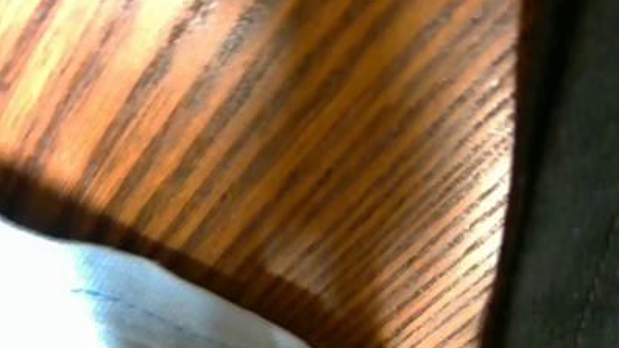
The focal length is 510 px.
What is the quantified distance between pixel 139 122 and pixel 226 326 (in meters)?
0.04

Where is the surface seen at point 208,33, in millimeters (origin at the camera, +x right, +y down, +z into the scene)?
(-13, -18, 68)

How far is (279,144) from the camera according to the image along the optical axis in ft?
0.24

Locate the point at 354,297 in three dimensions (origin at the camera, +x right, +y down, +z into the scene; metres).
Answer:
(0.008, 0.021, 0.085)

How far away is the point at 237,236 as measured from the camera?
0.08m

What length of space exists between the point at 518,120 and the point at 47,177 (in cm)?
7.0

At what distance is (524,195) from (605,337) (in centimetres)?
3.3

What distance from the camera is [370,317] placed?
8.7cm

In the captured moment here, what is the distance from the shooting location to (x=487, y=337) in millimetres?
88

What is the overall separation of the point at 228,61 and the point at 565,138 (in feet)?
0.16

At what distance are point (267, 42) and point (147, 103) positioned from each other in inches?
0.76

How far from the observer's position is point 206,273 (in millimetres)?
85

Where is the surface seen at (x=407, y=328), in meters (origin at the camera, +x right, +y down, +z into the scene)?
(0.018, 0.027, 0.088)

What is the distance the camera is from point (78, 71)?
2.80 inches

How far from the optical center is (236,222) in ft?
0.26

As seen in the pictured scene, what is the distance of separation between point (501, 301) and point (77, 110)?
7.4cm

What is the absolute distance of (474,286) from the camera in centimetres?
8.3

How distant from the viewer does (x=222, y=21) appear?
0.221 feet
